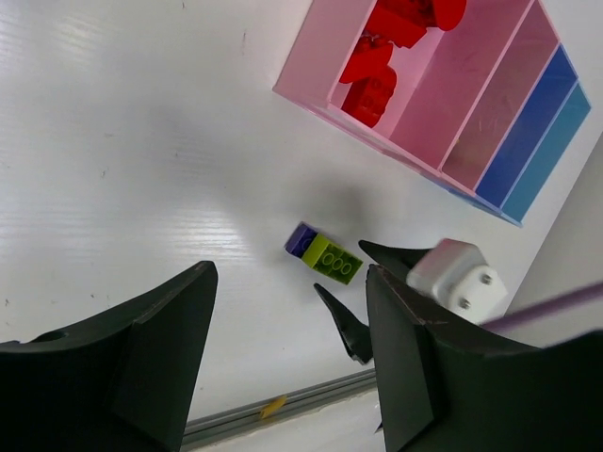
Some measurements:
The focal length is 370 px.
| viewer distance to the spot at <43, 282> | 25.6 centimetres |
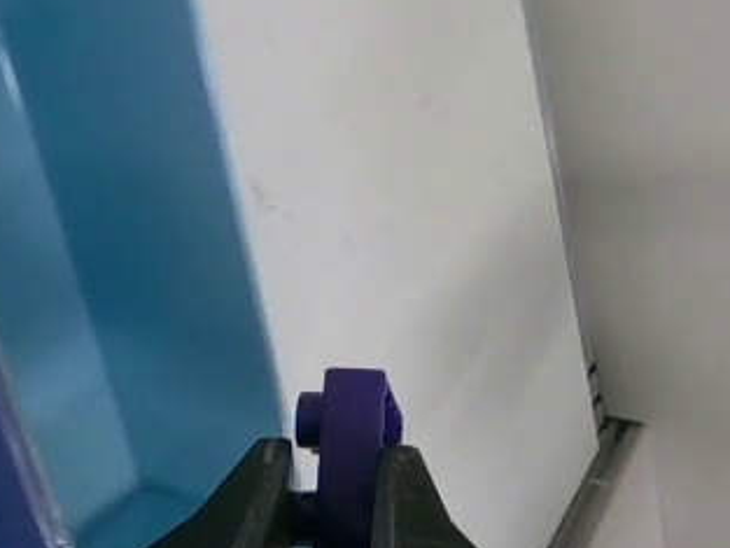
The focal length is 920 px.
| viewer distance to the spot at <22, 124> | 24.8 centimetres |
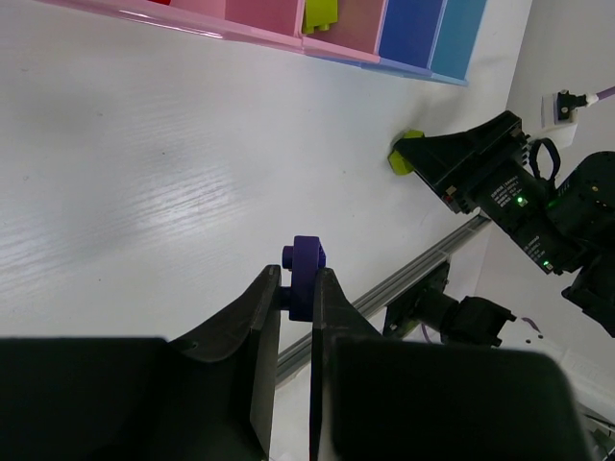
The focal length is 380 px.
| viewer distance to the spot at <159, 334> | 30.4 centimetres |
